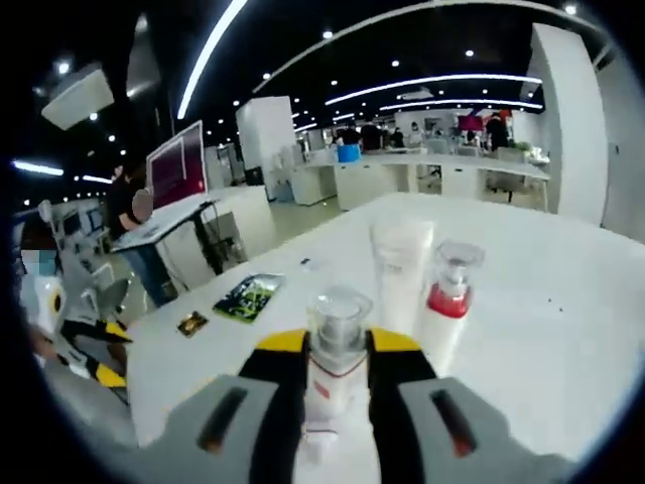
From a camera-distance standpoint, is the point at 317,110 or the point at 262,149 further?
the point at 317,110

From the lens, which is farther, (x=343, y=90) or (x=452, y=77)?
(x=343, y=90)

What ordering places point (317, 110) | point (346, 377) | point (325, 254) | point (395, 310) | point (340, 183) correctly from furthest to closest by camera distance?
point (317, 110) → point (340, 183) → point (325, 254) → point (395, 310) → point (346, 377)

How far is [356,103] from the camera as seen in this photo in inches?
200.03

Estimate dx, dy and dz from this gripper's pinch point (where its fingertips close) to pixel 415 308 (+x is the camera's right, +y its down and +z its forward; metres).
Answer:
(0.061, 0.011, 0.049)

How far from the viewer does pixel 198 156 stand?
494 millimetres

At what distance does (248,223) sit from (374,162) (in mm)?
1682

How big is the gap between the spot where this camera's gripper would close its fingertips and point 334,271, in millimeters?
325

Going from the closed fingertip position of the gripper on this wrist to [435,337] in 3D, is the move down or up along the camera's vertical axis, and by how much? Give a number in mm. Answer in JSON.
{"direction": "down", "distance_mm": 33}

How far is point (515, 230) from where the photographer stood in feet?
1.55

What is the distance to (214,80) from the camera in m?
2.56

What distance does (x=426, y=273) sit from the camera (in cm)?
16.7

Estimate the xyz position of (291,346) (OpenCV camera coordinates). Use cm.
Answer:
(-2.0, 4.9, 8.3)

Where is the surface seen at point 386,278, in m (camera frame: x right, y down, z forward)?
(0.045, 0.038, 0.185)

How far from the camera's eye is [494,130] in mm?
2518

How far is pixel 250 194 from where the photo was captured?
75.03 inches

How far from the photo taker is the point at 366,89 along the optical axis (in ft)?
14.45

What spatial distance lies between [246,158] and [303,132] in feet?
5.57

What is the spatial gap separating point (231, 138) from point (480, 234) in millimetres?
6183

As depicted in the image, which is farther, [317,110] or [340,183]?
[317,110]

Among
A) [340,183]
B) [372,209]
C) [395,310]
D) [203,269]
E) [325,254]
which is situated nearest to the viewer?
[395,310]

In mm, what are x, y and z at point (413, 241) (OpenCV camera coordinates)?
(62, 4, 162)

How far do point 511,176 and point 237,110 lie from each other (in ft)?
18.61

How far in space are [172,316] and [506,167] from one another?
2719mm

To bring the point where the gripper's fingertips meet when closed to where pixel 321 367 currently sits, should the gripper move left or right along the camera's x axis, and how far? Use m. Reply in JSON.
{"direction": "left", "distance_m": 0.020}

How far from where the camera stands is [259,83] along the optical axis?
10.863 ft

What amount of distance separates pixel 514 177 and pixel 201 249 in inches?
145.76
